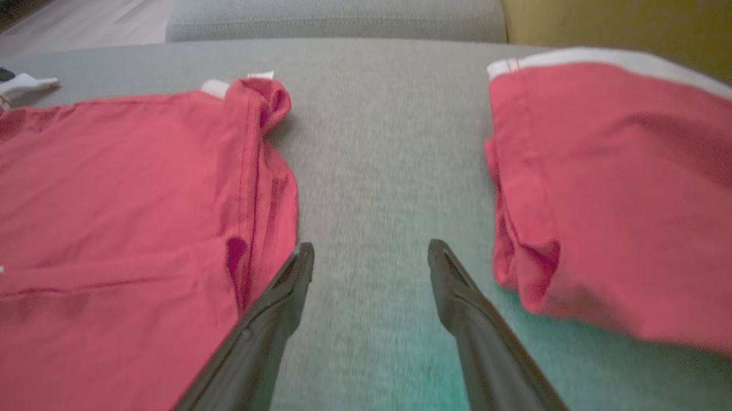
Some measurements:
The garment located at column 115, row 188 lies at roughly 15.7 centimeters from the camera.
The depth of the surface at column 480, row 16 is 38.5 centimeters.
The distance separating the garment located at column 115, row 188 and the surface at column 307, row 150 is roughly 11.1 centimeters.
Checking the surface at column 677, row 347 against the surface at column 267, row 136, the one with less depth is the surface at column 677, row 347.
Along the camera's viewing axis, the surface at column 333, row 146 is 17.2 centimeters out.
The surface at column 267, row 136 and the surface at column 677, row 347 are 23.2 centimeters apart.
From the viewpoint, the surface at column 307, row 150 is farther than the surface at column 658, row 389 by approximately 6.6 centimeters.
